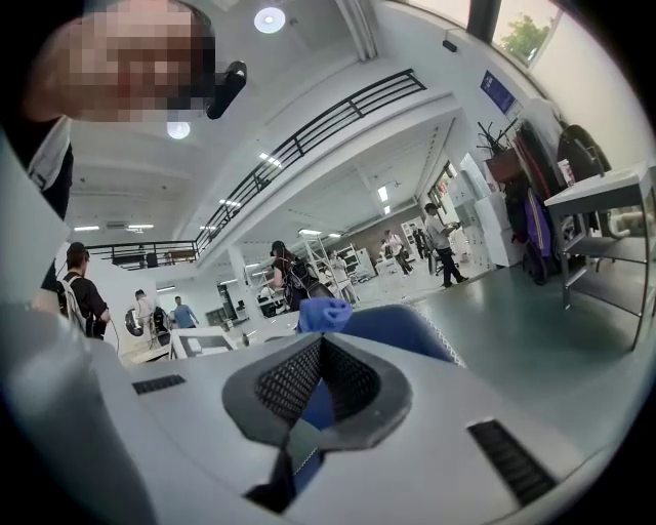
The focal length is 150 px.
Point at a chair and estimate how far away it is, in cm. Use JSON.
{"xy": [401, 331], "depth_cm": 24.1}
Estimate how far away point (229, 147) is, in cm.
349.4
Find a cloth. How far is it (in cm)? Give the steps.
Position in the image: (324, 314)
Edges: (299, 315), (352, 315)
Apparent span = 352 - 299 = 53 px
True span ≈ 7.6 cm
Depth = focal length × true span / apparent span = 150 × 7.6 / 53 = 21.5 cm
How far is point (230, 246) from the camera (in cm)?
367.8
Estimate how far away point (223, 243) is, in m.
3.745
